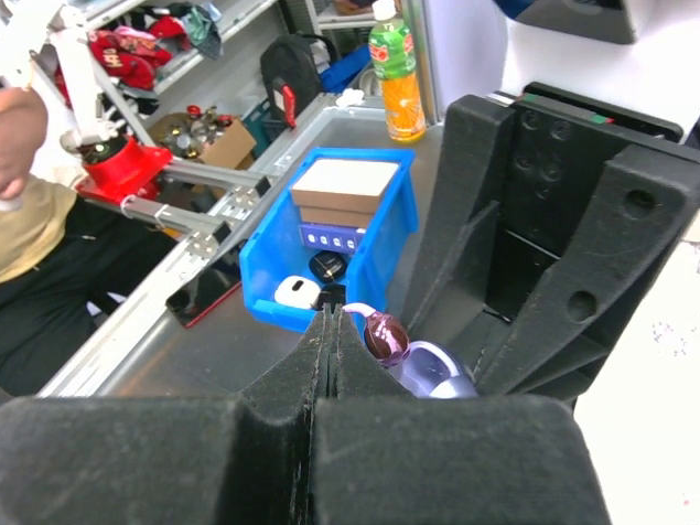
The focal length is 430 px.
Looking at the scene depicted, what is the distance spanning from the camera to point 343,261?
0.570m

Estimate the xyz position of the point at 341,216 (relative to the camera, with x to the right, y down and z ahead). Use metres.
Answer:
(-0.011, -0.057, 0.546)

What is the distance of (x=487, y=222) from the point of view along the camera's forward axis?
158 mm

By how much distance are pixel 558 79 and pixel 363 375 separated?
4.44 inches

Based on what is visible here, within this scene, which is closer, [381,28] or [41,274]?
[381,28]

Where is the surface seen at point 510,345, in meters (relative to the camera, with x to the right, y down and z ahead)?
(0.051, 0.027, 0.137)

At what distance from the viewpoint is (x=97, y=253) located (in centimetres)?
88.9

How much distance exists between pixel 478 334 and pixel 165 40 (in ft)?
6.284

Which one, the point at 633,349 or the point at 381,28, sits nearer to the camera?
the point at 633,349

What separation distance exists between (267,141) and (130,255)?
141.8cm

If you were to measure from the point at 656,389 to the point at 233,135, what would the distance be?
6.126 feet

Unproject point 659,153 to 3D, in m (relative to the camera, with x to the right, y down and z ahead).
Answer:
(0.080, -0.028, 0.111)

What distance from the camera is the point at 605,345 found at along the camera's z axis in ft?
0.501

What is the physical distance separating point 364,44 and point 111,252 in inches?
79.95

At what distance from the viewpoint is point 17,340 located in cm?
75.4

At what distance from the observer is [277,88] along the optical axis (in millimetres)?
830

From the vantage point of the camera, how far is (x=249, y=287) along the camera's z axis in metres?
0.514

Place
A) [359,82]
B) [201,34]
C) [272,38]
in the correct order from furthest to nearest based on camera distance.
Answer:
[272,38]
[359,82]
[201,34]

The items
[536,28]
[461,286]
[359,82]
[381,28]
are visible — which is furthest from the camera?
[359,82]

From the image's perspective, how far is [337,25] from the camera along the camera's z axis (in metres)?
2.292

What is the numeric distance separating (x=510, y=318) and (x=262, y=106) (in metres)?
2.337

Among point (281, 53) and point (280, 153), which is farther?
point (281, 53)

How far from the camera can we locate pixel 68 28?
0.703 metres
